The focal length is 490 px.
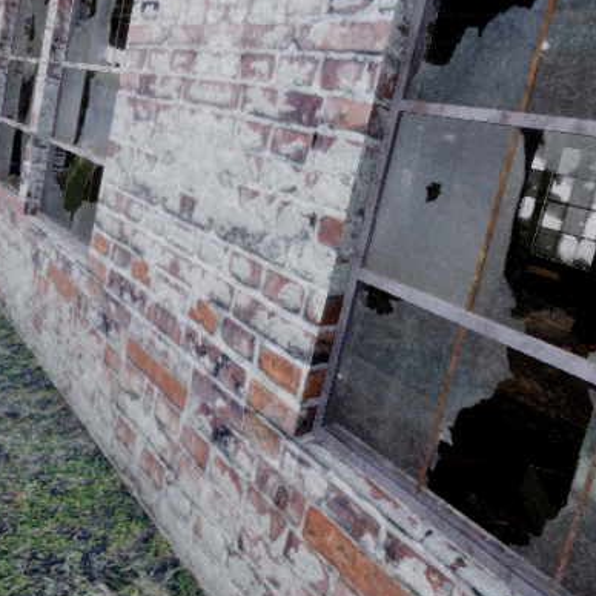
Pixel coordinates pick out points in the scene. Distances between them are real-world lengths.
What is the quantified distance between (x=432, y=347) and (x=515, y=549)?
2103 mm

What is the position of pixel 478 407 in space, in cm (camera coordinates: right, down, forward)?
(204, 120, 555)

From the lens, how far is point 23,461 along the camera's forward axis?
3.68 metres

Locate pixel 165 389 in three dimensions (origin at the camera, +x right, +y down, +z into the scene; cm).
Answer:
(-79, 53, 326)

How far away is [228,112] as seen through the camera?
8.91 ft

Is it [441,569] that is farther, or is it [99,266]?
[99,266]

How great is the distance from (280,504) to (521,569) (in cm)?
109

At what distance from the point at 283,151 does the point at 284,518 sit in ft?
5.68

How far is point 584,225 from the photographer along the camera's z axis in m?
20.9

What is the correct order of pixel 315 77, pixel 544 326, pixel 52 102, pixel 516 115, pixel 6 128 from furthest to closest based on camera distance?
pixel 544 326 → pixel 6 128 → pixel 52 102 → pixel 315 77 → pixel 516 115

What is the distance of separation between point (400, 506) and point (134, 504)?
2.04 metres

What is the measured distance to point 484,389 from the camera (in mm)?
6080

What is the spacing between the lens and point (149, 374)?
3.40 metres

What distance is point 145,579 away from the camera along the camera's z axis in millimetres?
3001

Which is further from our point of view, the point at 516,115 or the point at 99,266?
the point at 99,266

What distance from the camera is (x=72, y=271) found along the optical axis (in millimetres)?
4334

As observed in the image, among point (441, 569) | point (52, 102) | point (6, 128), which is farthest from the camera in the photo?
point (6, 128)

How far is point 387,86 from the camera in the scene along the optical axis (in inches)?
78.3

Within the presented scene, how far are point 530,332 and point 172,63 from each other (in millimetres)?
8242

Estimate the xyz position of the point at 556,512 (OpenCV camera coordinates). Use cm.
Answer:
(132, 107, 256)

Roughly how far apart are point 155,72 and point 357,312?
227 cm

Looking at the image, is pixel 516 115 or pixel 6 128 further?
pixel 6 128

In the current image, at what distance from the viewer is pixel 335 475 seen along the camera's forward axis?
223cm
